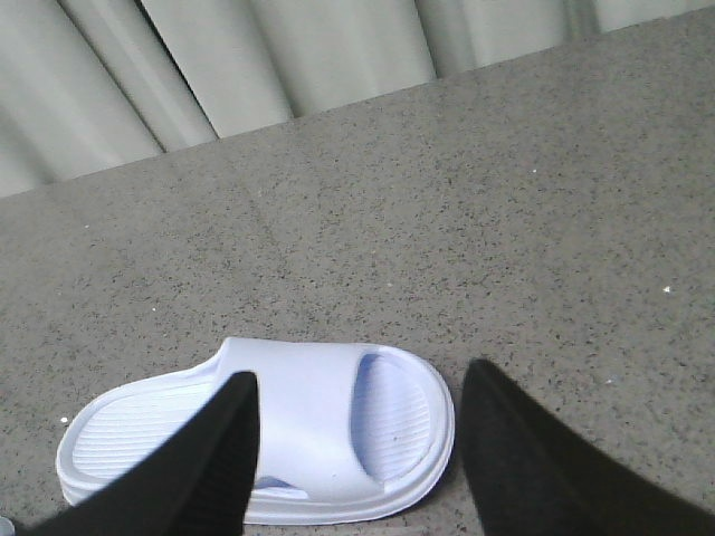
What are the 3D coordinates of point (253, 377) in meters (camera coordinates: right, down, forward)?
(-0.022, 0.024, 0.109)

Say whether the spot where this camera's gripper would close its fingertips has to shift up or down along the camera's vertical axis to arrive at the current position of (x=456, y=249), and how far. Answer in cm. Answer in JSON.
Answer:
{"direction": "up", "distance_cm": 3.7}

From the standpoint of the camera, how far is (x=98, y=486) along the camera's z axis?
1.034 feet

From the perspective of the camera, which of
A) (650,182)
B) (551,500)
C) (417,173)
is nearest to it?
(551,500)

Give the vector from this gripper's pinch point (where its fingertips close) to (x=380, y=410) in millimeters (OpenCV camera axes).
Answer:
(10, 52, 182)

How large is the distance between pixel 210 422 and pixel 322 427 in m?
0.189

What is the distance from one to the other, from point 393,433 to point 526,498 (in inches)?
8.51

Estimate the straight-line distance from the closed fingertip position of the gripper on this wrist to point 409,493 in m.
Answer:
0.165

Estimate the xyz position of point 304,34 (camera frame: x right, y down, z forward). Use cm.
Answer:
(-6.1, -23.5, 58.1)

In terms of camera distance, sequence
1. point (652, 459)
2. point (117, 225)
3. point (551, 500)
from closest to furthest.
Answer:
point (551, 500), point (652, 459), point (117, 225)

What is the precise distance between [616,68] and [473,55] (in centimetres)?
14.4

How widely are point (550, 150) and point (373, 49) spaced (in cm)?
23.0

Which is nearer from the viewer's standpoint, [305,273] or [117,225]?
[305,273]

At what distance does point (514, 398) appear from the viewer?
9.5 cm

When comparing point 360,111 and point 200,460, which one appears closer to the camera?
point 200,460

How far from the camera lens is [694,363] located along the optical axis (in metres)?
0.280

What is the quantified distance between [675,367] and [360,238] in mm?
234

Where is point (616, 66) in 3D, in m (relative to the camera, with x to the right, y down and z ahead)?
(0.229, -0.171, 0.497)

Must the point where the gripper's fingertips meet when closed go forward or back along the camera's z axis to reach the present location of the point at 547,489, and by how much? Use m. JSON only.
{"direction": "back", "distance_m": 0.047}

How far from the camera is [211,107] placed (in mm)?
622

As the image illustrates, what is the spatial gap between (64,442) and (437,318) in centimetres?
24.7

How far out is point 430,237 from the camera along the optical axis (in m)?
0.409

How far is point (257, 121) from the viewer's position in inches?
24.78

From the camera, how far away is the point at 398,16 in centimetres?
54.2

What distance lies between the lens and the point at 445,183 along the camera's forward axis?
451 millimetres

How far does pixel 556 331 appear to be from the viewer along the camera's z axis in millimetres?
318

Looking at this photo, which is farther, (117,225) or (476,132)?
(117,225)
